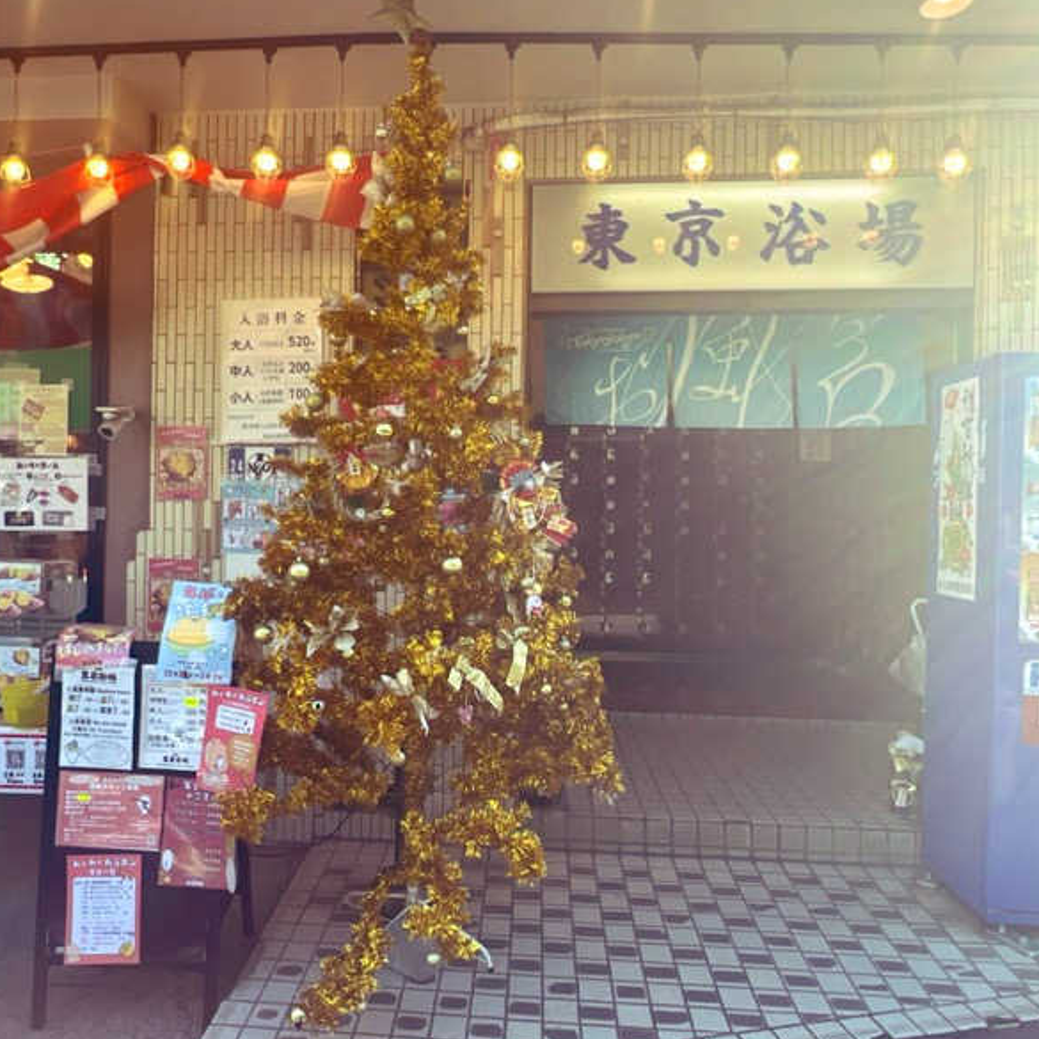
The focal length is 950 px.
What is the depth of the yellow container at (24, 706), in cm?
416.0
